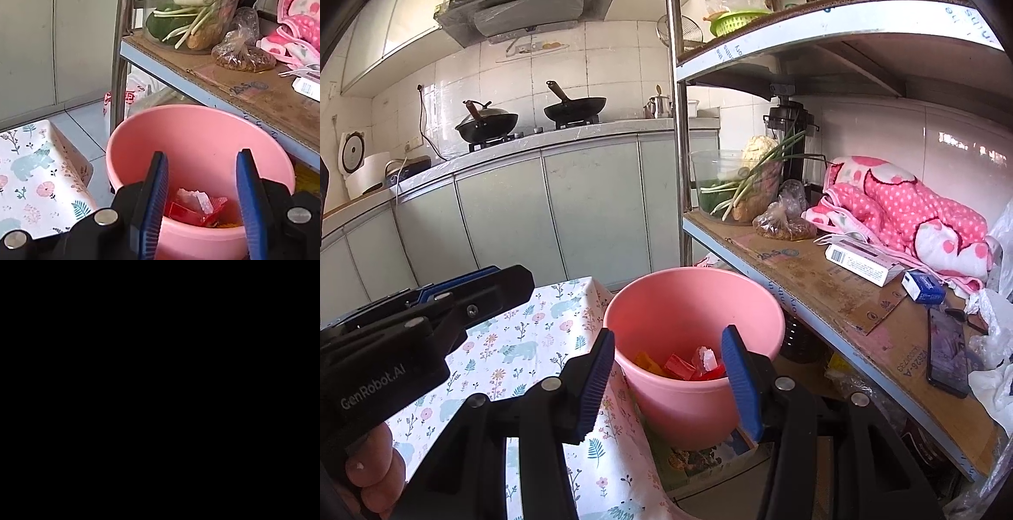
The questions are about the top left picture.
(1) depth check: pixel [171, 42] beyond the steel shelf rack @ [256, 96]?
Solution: Yes
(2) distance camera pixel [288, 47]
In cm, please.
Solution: Roughly 58.7 centimeters
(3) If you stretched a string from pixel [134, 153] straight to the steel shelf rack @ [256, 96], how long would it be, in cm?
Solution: Roughly 21.9 centimeters
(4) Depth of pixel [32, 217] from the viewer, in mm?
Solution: Roughly 296 millimeters
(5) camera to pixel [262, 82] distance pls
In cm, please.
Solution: Roughly 51.9 centimeters
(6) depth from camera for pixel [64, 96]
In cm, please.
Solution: Roughly 121.0 centimeters
